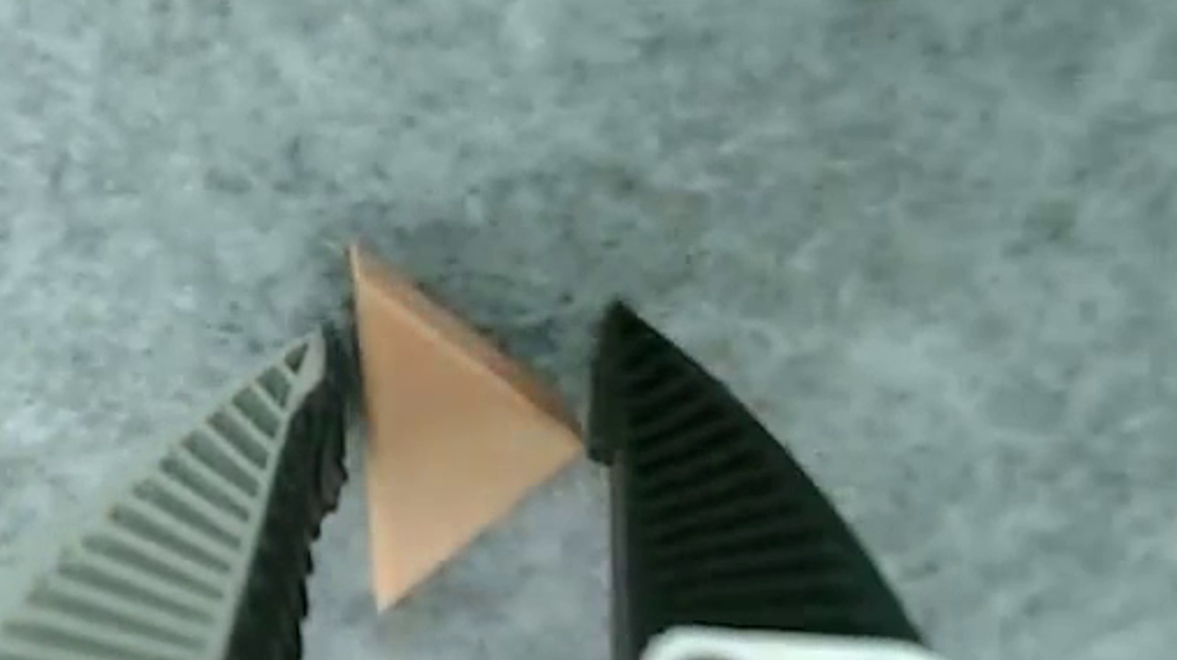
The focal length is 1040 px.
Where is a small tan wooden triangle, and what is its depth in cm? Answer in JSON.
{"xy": [441, 438], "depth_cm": 11.8}
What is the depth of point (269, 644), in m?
0.09
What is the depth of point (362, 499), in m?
0.13
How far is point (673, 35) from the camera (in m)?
0.11
